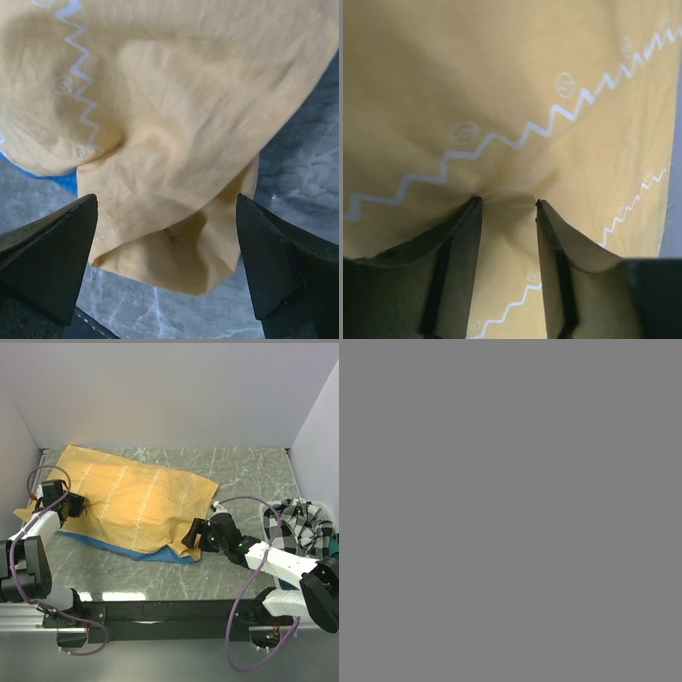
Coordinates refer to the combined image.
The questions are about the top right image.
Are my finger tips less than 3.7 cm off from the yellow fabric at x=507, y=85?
no
